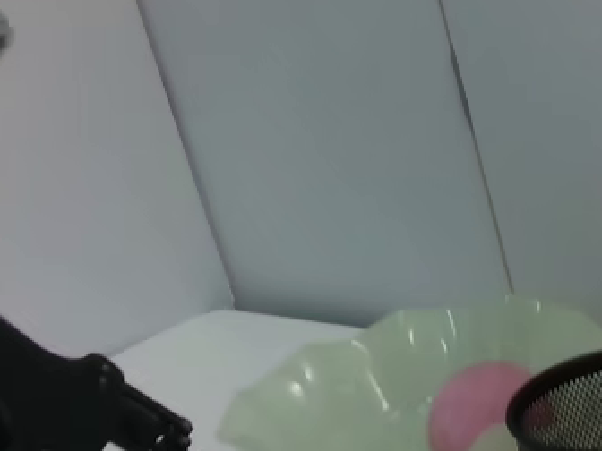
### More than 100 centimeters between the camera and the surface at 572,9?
no

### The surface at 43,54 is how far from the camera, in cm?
about 93.7 centimeters

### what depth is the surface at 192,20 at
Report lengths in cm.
about 92.4 centimeters

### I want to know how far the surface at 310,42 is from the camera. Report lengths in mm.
about 802 millimeters

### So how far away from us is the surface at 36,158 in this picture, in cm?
about 93.8 centimeters

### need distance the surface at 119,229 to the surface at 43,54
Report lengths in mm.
about 165 millimeters

